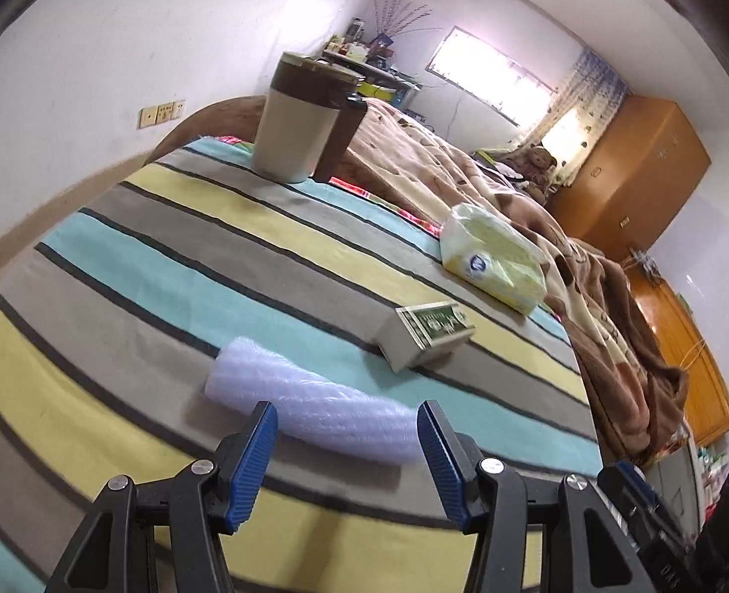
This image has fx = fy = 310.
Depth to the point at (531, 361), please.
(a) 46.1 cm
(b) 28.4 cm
b
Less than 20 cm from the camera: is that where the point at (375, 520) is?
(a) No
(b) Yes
b
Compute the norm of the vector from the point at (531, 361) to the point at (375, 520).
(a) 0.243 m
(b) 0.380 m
a
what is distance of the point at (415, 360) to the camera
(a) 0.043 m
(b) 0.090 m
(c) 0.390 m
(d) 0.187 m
d
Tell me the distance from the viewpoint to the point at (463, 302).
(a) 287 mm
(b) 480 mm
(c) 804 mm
a
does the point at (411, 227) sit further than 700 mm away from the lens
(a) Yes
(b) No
b
